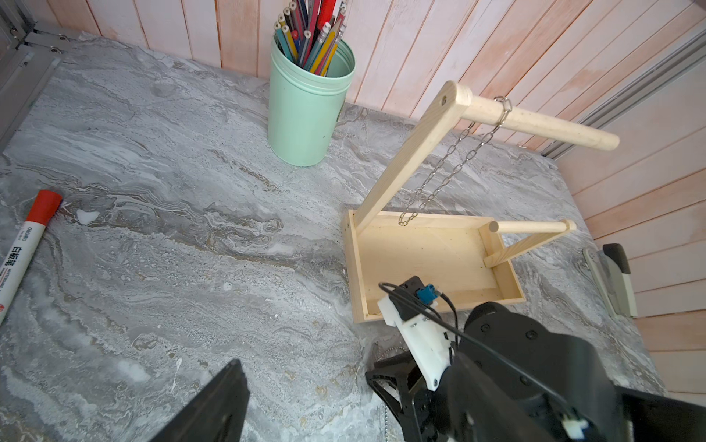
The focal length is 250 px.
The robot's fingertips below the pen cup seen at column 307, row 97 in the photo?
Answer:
Yes.
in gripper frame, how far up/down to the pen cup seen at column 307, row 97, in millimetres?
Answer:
The gripper should go 83 millimetres up.
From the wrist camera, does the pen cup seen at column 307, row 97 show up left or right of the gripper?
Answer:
Going by the photo, left.
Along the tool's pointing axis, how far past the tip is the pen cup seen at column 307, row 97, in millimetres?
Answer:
The pen cup seen at column 307, row 97: 284 millimetres.
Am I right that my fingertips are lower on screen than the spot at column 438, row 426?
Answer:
No.
